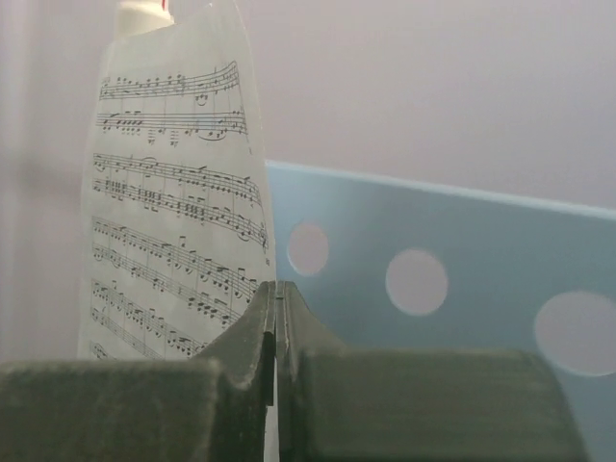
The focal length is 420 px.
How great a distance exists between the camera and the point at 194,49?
164 millimetres

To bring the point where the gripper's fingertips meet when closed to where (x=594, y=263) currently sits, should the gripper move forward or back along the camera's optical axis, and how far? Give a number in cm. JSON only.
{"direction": "back", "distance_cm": 5.3}

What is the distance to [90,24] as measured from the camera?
18.91 inches

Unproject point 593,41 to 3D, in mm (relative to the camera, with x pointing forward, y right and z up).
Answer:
(376, 247, 164)

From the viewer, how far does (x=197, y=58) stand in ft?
0.54

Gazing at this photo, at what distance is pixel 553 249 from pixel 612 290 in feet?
0.04

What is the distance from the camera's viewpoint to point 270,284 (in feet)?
0.45

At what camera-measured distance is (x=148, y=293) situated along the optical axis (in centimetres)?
18.9

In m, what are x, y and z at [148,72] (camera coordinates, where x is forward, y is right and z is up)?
(0.178, -0.070, 0.069)

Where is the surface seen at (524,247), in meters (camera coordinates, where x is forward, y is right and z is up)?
(0.104, 0.052, -0.004)

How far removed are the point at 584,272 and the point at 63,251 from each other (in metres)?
0.62

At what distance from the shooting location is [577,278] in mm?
97

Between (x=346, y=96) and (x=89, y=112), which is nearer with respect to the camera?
(x=346, y=96)

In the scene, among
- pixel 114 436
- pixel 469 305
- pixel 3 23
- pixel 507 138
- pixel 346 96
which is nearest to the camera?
pixel 114 436

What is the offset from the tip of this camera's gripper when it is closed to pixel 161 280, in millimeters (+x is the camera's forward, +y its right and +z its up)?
(35, -55, -2)

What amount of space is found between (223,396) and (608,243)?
94 millimetres

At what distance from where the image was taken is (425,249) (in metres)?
0.12

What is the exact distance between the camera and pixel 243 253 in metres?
0.16

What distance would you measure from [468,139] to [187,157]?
32.5cm

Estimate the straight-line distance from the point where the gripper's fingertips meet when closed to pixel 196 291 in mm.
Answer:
43

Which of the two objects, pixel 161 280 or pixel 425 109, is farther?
pixel 425 109

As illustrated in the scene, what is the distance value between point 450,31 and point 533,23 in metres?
0.07

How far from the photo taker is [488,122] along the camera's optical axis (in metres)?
0.41

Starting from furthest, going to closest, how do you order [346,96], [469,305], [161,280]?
1. [346,96]
2. [161,280]
3. [469,305]

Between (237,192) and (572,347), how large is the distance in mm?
113

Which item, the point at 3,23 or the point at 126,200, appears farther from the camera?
the point at 3,23

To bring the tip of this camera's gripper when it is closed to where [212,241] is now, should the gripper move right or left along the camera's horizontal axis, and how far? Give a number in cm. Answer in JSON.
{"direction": "left", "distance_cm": 2.8}
